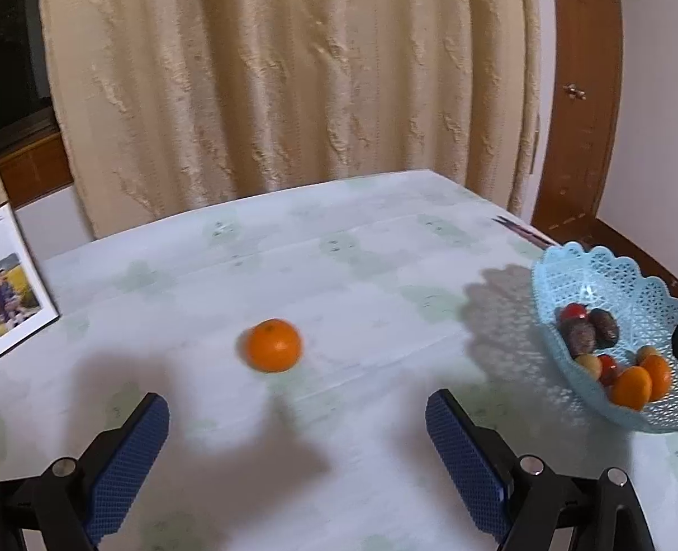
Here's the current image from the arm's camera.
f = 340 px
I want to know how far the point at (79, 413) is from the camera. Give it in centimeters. Approximately 19 centimeters.
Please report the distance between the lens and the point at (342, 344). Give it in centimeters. 26 centimeters, roughly.
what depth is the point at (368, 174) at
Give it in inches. Its depth is about 34 inches.
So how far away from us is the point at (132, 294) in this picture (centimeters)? I'd estimate 31 centimeters.
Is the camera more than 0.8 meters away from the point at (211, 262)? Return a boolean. False
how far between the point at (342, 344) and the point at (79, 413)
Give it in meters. Somewhere around 0.22 meters.
